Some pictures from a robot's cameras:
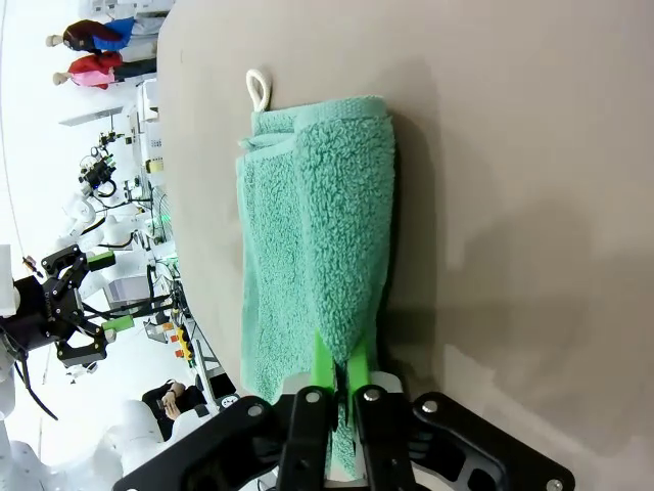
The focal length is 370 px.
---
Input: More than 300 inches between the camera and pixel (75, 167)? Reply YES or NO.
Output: NO.
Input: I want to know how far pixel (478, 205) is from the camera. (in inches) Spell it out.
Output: Five inches.
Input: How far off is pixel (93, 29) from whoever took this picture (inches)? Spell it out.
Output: One hundred eighteen inches.
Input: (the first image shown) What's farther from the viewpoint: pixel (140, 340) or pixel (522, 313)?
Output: Pixel (140, 340).
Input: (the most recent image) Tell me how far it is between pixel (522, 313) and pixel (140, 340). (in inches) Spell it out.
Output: One hundred fifty-one inches.
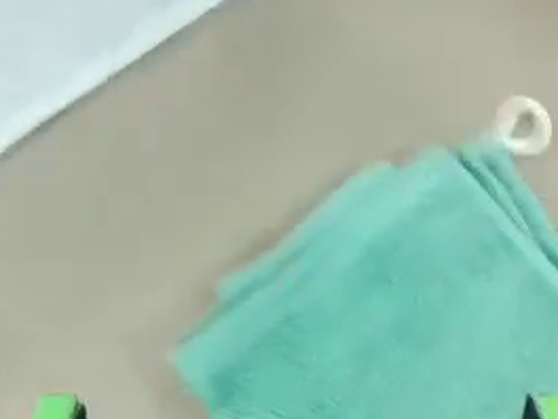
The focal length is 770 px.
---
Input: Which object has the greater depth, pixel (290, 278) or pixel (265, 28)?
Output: Pixel (265, 28).
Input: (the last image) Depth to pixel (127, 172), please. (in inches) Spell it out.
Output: Eighteen inches.
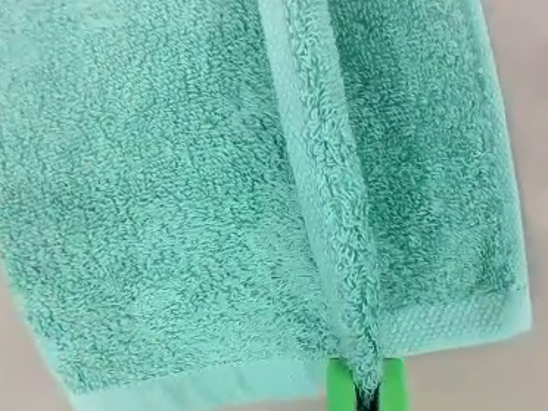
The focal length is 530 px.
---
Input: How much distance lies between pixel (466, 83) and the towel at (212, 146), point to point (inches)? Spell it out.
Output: Three inches.
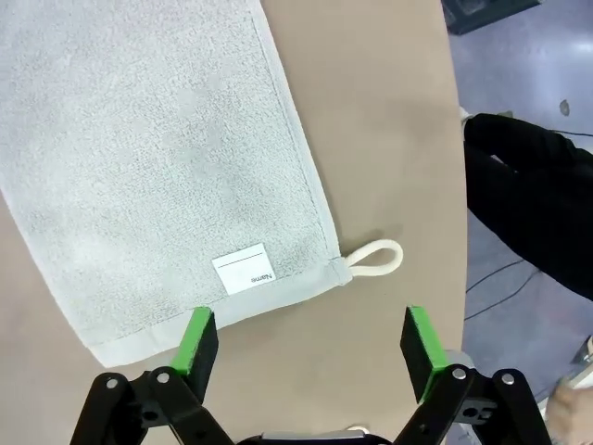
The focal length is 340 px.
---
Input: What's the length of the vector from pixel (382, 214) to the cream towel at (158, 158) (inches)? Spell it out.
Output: Five inches.
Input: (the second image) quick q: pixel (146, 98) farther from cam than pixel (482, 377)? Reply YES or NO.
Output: YES.
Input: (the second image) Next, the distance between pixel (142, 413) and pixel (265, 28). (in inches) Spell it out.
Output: Nine inches.
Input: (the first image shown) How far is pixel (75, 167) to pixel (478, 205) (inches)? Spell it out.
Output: Two hundred nine inches.
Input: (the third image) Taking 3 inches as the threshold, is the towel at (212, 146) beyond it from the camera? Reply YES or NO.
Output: YES.
